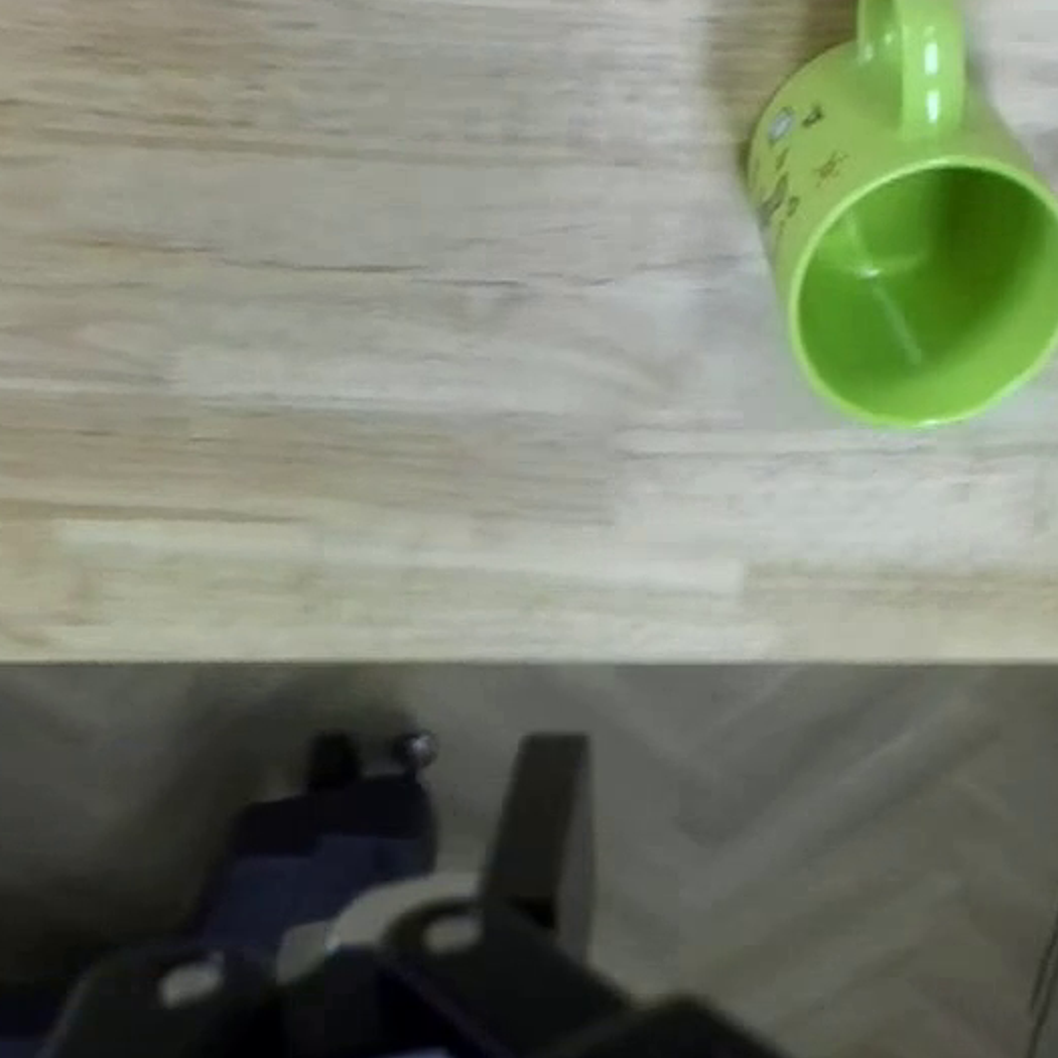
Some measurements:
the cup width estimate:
75 mm
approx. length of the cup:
121 mm
